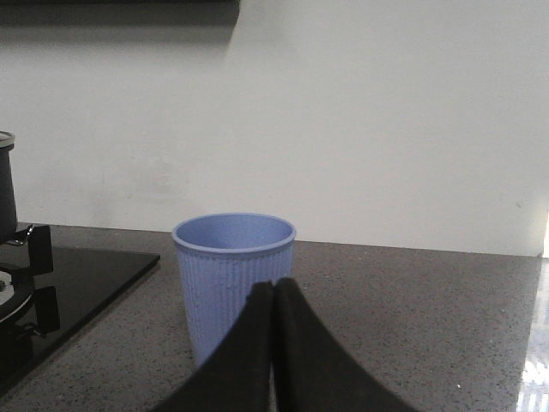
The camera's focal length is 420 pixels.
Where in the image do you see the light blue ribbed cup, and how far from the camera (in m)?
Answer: column 233, row 284, 0.249 metres
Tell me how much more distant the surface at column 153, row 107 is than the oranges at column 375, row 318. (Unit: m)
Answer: I can't see the oranges here.
